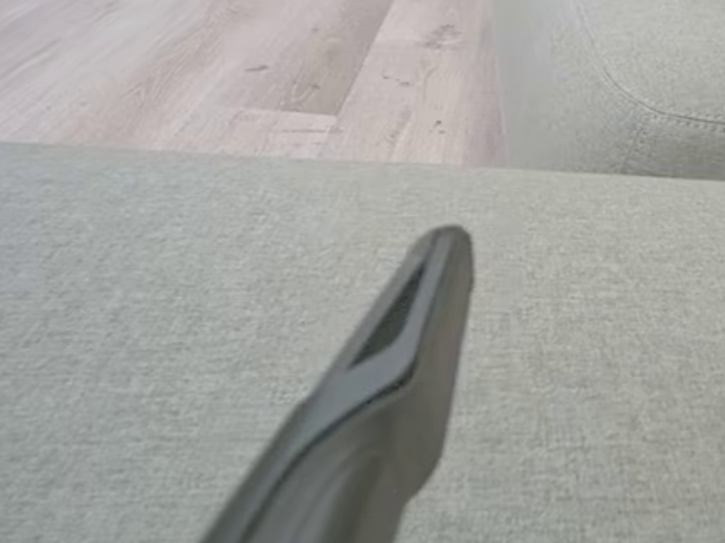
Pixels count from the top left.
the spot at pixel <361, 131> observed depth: 1.185m
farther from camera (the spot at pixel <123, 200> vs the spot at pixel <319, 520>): the spot at pixel <123, 200>
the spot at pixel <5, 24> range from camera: 1.468m
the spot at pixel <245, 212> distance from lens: 0.324m
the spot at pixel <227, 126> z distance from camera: 1.192m
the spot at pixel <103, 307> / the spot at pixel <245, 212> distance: 0.068m
